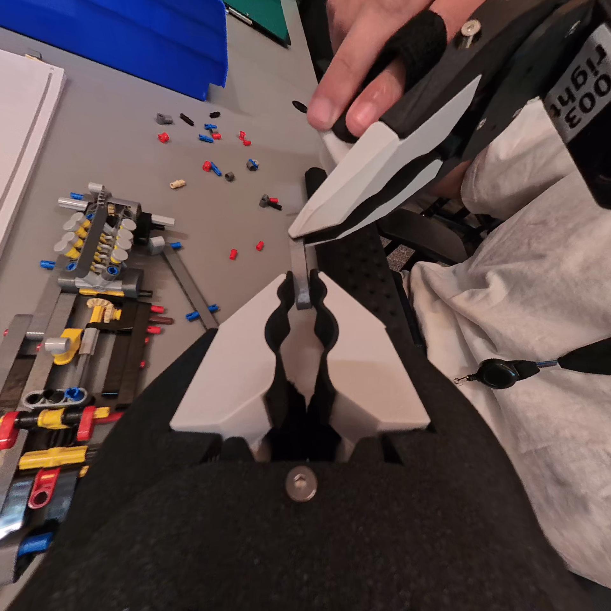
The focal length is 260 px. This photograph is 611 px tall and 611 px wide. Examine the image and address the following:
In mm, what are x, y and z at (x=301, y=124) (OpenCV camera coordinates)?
(-7, -309, 437)

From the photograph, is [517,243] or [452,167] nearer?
[452,167]

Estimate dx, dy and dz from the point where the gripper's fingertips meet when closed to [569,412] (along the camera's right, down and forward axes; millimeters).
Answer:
(220, 104, 61)

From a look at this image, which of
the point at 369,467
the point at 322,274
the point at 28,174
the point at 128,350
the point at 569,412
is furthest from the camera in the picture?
the point at 569,412

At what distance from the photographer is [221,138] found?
31.6 cm

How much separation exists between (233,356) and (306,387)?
13.8 centimetres

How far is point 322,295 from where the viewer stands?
0.389 feet

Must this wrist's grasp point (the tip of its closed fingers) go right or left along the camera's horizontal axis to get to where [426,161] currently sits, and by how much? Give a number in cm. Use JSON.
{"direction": "right", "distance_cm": 6.7}

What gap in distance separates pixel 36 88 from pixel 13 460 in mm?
302

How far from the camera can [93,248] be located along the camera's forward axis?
0.521 feet

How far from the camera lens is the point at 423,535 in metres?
0.043

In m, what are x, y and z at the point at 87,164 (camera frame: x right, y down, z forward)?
(-0.185, -0.120, 0.218)

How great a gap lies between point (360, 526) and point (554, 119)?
0.214 m

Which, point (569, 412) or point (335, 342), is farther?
point (569, 412)

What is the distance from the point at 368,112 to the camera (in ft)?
0.383

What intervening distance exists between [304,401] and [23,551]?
0.151 m

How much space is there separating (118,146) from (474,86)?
0.286 metres

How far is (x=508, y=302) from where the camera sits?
0.896ft

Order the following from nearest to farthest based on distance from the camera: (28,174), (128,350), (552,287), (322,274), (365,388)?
1. (365,388)
2. (322,274)
3. (128,350)
4. (28,174)
5. (552,287)

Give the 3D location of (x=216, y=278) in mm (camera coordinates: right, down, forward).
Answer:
(-77, -23, 221)

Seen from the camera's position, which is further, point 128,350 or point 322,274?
point 128,350

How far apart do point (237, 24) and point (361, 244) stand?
584 mm

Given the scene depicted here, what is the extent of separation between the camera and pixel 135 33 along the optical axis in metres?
0.266

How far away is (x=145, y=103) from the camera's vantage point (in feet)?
0.940

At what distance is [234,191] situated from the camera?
11.12 inches

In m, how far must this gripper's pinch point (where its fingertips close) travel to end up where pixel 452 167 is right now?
0.123

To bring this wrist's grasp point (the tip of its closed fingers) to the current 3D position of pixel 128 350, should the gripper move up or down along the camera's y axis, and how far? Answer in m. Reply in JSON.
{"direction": "down", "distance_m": 0.042}
